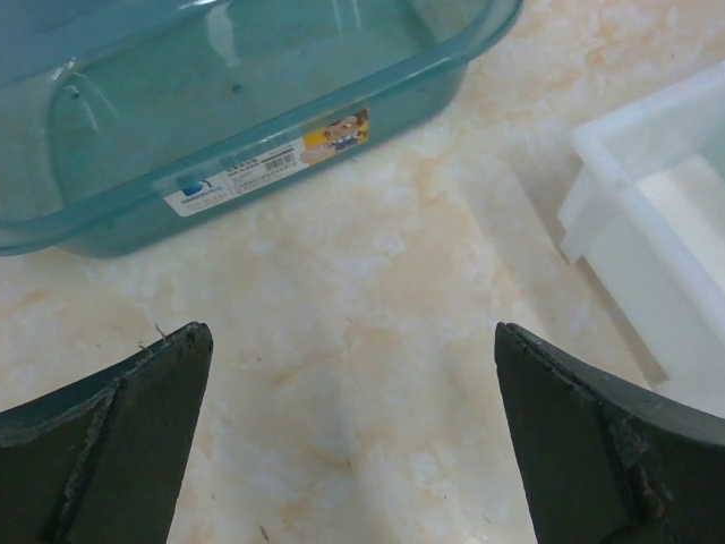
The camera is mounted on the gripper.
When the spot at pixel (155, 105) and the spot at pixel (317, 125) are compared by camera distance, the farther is the spot at pixel (155, 105).
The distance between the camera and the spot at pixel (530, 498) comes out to 5 inches.
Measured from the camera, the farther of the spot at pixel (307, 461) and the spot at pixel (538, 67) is the spot at pixel (538, 67).
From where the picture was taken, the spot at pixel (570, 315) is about 11 inches away.
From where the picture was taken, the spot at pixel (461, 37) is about 10 inches away.
